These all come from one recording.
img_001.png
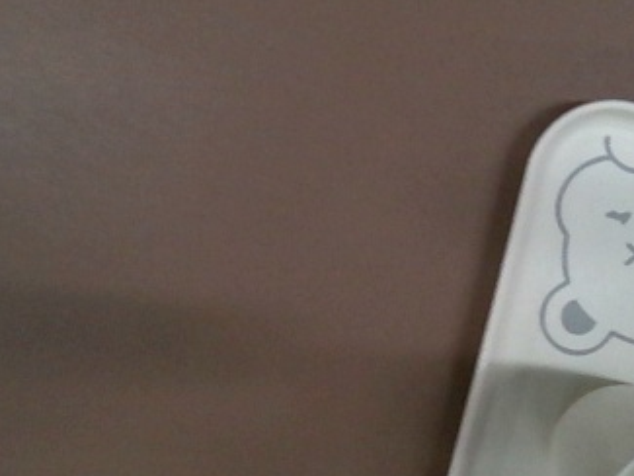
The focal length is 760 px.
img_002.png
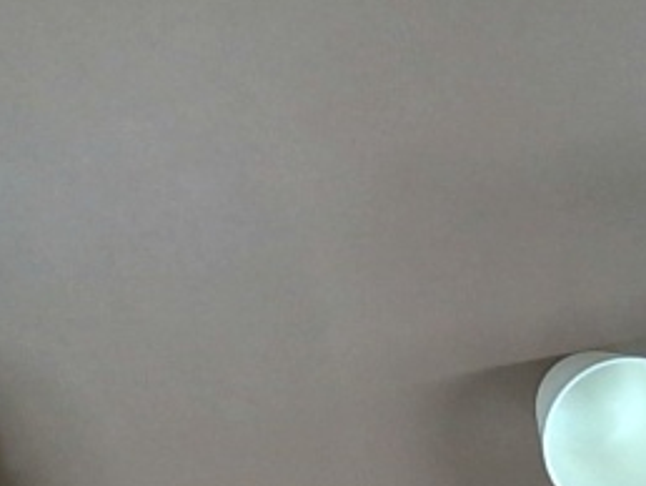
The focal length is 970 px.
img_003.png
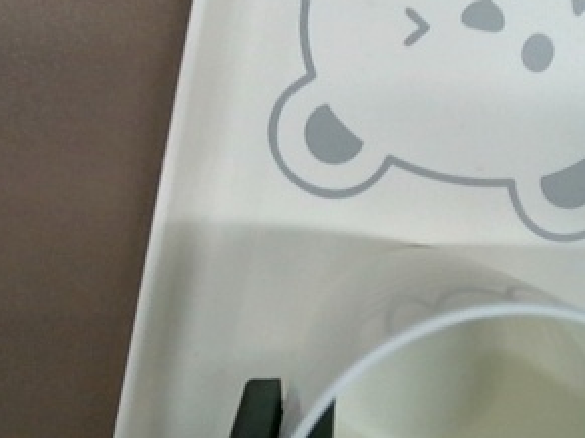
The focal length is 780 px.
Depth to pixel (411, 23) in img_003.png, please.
19.0 cm.

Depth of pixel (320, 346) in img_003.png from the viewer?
18.3 cm.

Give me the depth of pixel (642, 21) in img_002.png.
50.6 cm.

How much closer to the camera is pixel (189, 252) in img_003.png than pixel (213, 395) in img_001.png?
11.8 cm.

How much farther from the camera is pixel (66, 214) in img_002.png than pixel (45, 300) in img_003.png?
32.1 cm.

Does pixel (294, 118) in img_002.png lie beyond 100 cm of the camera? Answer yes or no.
No.

